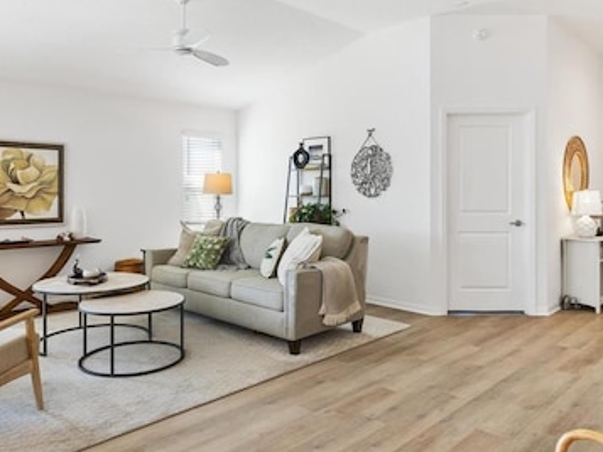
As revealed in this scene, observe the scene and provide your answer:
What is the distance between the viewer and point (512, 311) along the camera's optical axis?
5.04 meters

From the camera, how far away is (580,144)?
5.59m

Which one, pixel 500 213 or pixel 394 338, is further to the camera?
pixel 500 213

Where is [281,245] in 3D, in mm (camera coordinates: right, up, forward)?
(-186, -165, 4442)

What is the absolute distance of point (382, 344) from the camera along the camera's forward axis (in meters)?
4.07

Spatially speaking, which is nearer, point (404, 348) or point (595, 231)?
point (404, 348)

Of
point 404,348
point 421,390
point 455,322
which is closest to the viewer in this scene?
point 421,390

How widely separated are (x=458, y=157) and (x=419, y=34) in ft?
4.21

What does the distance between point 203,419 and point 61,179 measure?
376 cm

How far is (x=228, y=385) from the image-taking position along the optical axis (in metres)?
3.22

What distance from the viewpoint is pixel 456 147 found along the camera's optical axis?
4.98 metres

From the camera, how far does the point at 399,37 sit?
16.7 ft

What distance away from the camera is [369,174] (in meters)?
5.45

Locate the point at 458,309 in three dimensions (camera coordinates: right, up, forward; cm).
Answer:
(155, -82, 507)

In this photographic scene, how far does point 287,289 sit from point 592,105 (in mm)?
4486

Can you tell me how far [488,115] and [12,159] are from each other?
487 centimetres

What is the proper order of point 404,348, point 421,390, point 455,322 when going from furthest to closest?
point 455,322
point 404,348
point 421,390

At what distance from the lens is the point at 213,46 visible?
507 centimetres

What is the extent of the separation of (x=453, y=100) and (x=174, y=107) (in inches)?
139

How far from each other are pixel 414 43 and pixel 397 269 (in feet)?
7.57

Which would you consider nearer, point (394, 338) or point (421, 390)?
point (421, 390)

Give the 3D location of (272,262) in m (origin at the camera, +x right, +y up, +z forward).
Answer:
(-0.26, -0.31, 4.36)

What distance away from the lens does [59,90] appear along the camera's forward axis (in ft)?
17.7
